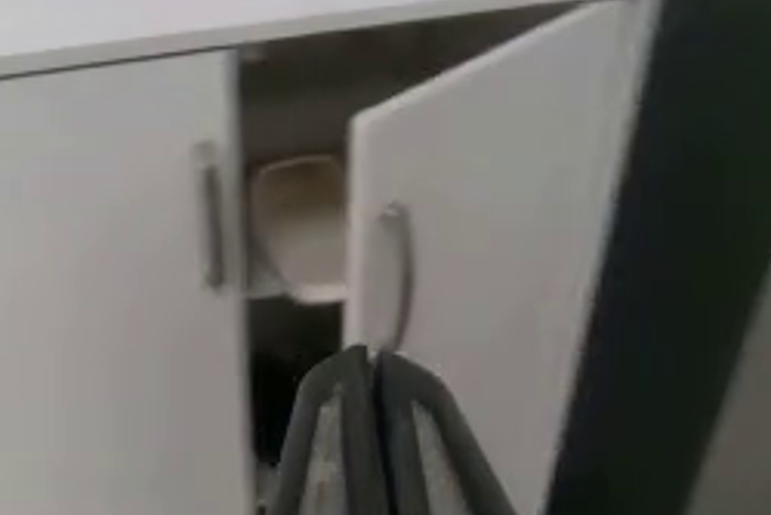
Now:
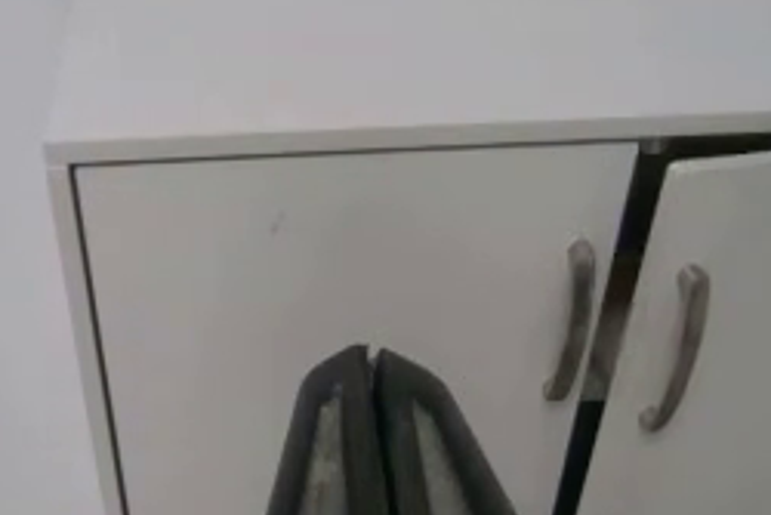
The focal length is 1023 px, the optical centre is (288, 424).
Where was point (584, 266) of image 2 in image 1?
[210, 166]
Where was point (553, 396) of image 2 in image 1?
[213, 283]
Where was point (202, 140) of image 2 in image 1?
out of view
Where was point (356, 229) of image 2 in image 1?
[6, 153]
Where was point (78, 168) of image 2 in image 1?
out of view
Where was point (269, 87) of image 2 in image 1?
out of view
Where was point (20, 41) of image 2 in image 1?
out of view
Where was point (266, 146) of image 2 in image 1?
out of view
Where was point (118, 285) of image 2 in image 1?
out of view
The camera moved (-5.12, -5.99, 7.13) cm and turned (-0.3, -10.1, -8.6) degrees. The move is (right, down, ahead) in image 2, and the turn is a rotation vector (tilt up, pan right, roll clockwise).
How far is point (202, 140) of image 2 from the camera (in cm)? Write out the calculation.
In image 1: out of view, so can't triangulate
Depth ~ 36.6 cm
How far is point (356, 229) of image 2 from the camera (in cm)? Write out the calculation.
In image 1: (6, 153)
Lens distortion: small
With the camera's turn undone = (6, 153) rotated by (0.3, 10.1, 8.6) degrees = (234, 130)
Parallax in x = 234 - 356 = -122 px
Pixels from centre = 234 - 288 = -54 px
Depth = (focal length * move right - pixels from centre * move ahead) / parallax = (1023 * (-5.12) - (-54) * 7.13) / (-122) = (-5237.76 - (-385.02)) / (-122) = -4852.74 / (-122) = 39.8 cm
